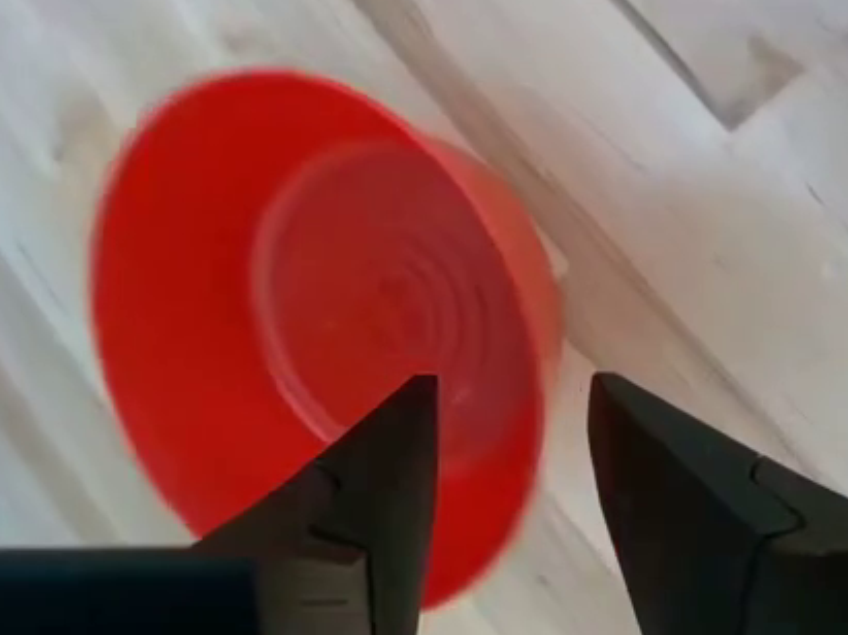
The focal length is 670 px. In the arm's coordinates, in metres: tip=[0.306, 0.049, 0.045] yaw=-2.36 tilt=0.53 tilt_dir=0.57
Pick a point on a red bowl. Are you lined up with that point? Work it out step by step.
Red bowl: at (322, 262)
Spot straight below the gripper: (627, 332)
Error right in the picture ≈ -0.077 m
Error up in the picture ≈ 0.010 m
Picture right, in the arm's axes = (cos(yaw), sin(yaw)) = (cos(-2.36), sin(-2.36)) = (-0.710, -0.704)
Picture up, in the arm's axes = (-sin(yaw), cos(yaw)) = (0.704, -0.710)
Move = error right × picture right + error up × picture up = -0.077 × (-0.710, -0.704) + 0.010 × (0.704, -0.710) = (0.062, 0.047) m
New position = tip + move = (0.306, 0.049) + (0.062, 0.047) = (0.368, 0.096) m
Distance to move = √(0.062² + 0.047²) = 0.078 m
Lined up (within 0.02 m)? 0.078 ≥ 0.02, so no
